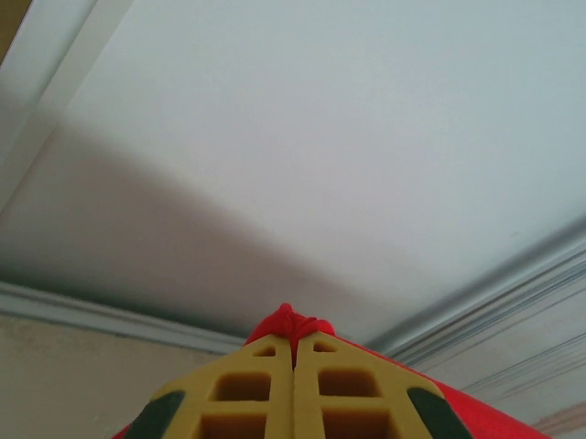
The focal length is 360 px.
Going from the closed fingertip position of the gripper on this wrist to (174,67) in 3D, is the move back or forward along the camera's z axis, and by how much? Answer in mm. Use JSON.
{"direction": "forward", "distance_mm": 294}

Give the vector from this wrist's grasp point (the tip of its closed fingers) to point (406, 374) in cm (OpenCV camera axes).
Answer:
(2.2, -0.4, -2.6)

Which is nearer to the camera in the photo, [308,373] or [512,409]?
[308,373]

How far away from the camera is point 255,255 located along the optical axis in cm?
63.3

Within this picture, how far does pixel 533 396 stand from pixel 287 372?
36.07 inches

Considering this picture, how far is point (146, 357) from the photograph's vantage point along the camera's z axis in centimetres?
55.9

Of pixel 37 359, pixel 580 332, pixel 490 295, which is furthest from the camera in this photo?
pixel 490 295

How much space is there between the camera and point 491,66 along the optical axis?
0.469m

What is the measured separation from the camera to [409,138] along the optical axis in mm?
525

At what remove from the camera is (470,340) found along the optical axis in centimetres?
86.5

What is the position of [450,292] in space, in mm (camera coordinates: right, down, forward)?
(415, 193, 912)

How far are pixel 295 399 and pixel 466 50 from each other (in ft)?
1.658

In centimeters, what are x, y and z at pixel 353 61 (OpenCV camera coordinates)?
(7.7, -18.5, 42.3)

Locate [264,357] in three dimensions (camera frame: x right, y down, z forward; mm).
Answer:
(-5, 30, 76)

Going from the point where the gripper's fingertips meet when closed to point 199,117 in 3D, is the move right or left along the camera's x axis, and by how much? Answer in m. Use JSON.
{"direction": "left", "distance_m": 0.110}

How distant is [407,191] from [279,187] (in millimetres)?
227

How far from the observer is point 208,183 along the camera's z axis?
50.4 centimetres

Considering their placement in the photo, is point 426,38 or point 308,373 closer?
point 308,373

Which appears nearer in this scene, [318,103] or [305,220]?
[318,103]

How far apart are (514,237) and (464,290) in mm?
194

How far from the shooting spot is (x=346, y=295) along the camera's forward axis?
0.803 m

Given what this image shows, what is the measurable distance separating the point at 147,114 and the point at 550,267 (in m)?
0.877

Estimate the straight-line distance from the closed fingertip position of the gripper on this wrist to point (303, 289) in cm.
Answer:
66.1

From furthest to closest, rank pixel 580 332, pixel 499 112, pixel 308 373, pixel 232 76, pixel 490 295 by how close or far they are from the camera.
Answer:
pixel 490 295, pixel 580 332, pixel 499 112, pixel 232 76, pixel 308 373

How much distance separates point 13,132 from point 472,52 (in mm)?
559

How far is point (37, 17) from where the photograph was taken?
1.081 feet

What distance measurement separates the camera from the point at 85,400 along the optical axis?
45.9 cm
